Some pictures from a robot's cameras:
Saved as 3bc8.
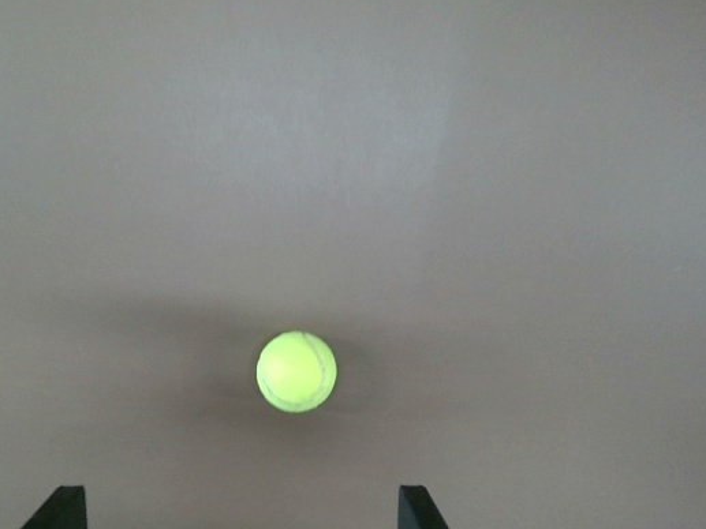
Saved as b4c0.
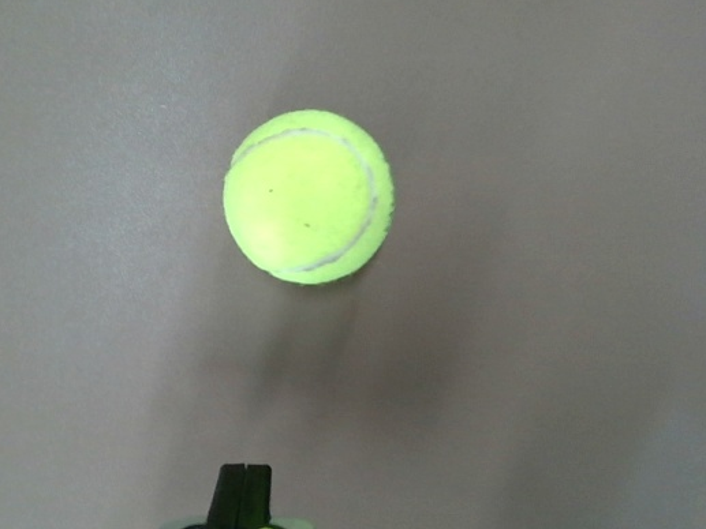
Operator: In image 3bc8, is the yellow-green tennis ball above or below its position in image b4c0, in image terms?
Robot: below
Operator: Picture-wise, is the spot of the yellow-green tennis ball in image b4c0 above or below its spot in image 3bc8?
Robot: above
